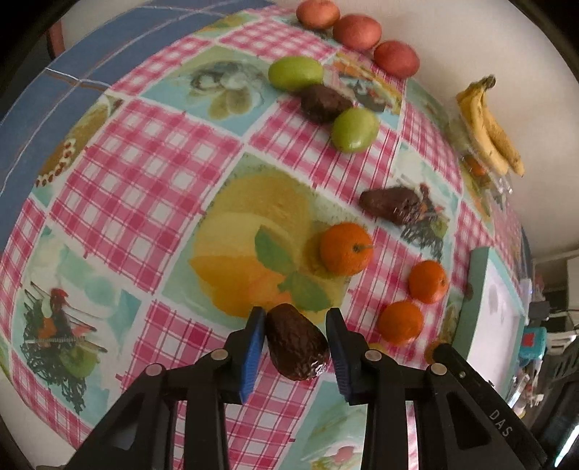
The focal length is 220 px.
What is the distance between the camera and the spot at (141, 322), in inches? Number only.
4.3

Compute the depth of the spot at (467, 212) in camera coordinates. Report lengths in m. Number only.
0.236

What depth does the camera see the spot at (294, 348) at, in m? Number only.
0.102

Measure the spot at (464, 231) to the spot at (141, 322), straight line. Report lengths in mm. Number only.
352

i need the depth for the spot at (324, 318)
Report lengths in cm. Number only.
15.0

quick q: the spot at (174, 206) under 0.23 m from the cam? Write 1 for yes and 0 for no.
1

